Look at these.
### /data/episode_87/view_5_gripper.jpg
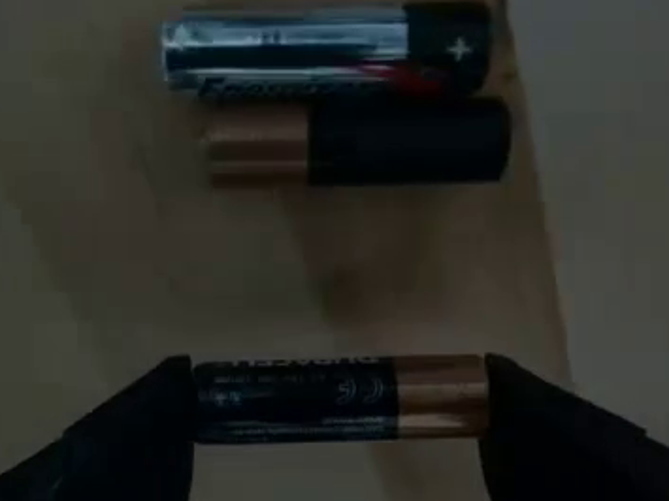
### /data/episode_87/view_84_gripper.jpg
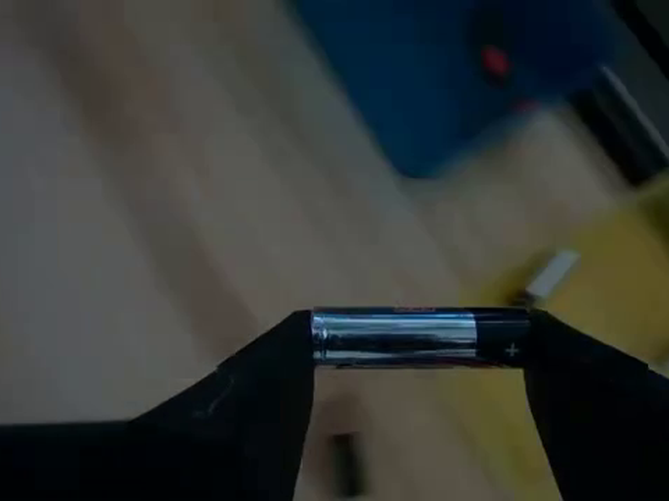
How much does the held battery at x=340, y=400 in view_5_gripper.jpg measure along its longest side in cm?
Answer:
4.4 centimeters.
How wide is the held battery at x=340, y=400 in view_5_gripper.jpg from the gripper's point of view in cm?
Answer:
1.2 centimeters.
